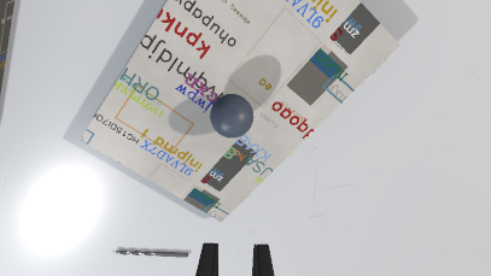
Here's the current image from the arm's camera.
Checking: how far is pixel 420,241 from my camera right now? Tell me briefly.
It's roughly 35.6 cm from the lens.
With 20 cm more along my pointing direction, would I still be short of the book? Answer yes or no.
no
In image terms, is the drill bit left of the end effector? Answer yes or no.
yes
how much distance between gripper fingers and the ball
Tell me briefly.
roughly 12.1 cm
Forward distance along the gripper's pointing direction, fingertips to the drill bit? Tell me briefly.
15.6 cm more.
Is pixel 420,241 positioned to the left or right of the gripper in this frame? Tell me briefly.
Looks like right.
